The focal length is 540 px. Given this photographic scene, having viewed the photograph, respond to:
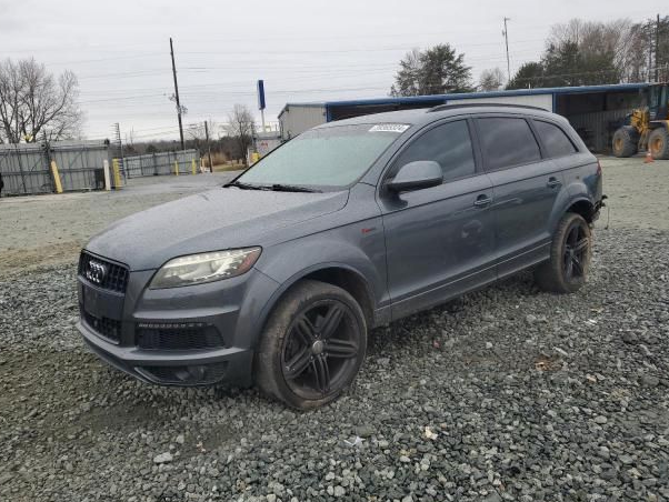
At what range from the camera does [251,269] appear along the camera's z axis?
2.79m

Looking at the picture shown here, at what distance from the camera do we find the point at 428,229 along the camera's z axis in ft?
11.6

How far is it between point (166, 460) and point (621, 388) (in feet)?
8.56

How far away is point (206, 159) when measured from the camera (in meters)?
51.4

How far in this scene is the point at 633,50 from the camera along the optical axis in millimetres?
63937

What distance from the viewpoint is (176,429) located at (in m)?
2.99

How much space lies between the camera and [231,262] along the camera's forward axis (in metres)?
2.78

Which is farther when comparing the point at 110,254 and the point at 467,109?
the point at 467,109

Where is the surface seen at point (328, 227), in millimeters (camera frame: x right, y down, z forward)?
(-35, -138, 3085)

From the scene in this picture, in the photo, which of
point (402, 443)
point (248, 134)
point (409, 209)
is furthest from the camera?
point (248, 134)

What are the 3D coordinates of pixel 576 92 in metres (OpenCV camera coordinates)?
(13.41, -8.78, 29.49)

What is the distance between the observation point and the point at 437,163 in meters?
3.46

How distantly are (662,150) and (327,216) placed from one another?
21679 millimetres

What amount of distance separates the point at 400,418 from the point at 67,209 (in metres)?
15.7

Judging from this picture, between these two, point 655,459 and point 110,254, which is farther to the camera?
point 110,254

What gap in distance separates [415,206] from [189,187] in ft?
69.8

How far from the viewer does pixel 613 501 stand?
7.36 feet

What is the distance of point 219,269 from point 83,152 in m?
26.6

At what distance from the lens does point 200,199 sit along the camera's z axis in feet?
12.5

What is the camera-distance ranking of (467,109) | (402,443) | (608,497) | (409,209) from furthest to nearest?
1. (467,109)
2. (409,209)
3. (402,443)
4. (608,497)

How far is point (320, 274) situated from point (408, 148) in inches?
44.4

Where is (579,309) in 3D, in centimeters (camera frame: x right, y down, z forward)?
(205, 49, 446)

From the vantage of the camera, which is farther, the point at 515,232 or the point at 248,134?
the point at 248,134
